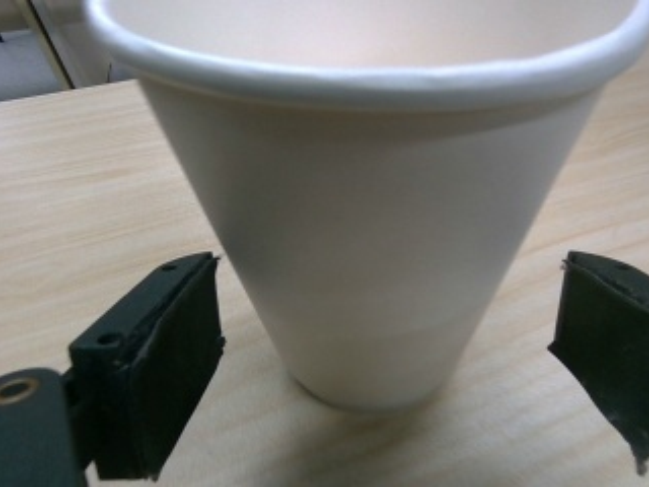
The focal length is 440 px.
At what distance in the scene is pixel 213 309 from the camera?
9.6 centimetres

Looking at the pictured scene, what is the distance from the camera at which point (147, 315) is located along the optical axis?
0.238ft

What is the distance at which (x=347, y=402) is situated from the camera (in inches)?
4.94

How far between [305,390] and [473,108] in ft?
0.35

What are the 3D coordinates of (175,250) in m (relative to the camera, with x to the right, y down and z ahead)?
(-0.058, 0.003, 0.177)

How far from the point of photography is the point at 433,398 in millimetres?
130

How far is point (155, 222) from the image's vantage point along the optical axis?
0.624 ft

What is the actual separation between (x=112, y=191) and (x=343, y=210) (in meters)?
0.17

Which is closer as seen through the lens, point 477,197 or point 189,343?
point 477,197

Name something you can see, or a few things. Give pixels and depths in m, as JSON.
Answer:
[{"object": "white paper cup", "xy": [370, 203], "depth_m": 0.063}]

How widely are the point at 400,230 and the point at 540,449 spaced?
91mm

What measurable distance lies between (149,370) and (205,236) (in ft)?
0.38

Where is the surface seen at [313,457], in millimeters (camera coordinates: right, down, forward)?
(-3, 59, 121)

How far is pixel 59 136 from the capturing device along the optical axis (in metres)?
0.24

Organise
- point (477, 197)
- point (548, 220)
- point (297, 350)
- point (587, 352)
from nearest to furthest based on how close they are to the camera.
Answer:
1. point (477, 197)
2. point (587, 352)
3. point (297, 350)
4. point (548, 220)

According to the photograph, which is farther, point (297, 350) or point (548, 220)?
point (548, 220)

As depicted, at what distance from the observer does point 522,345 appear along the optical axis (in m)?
0.14

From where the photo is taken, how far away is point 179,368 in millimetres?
80
